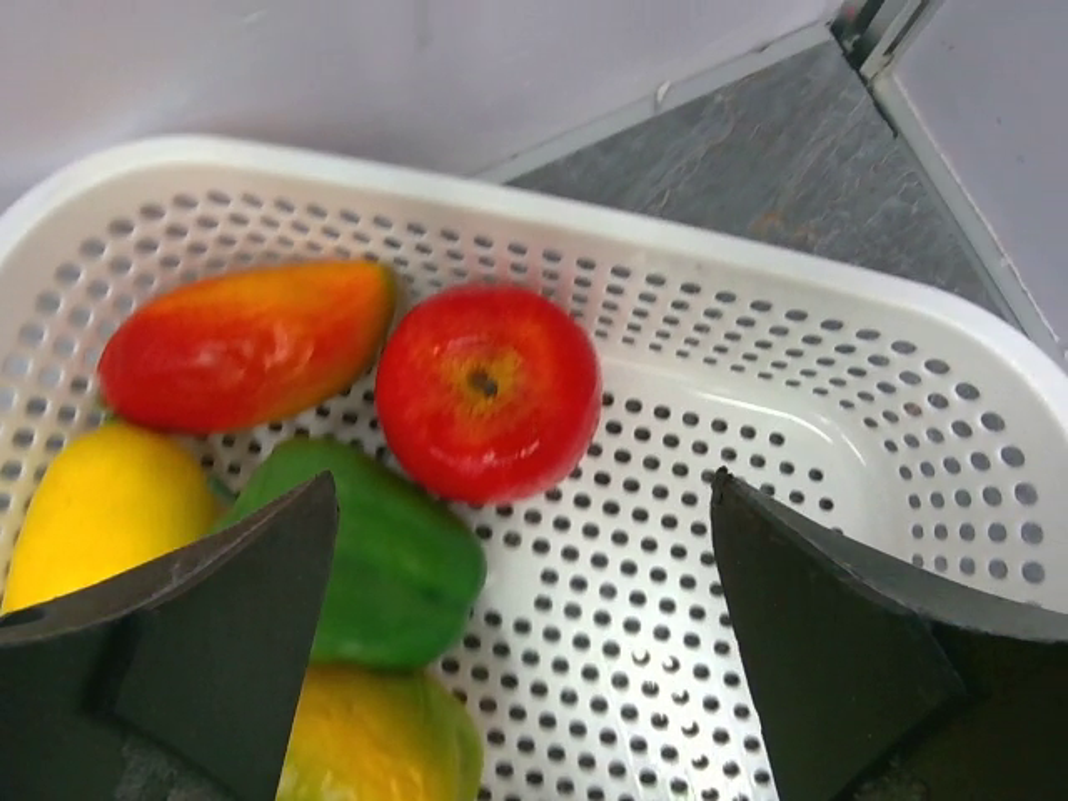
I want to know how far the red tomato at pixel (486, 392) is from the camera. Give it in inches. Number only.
8.2
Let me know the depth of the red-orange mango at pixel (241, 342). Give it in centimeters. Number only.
22.5
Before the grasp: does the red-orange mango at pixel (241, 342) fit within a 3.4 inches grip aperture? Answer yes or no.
yes
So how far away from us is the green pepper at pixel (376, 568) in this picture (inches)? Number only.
8.2
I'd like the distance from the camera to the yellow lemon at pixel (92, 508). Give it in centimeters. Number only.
21.9
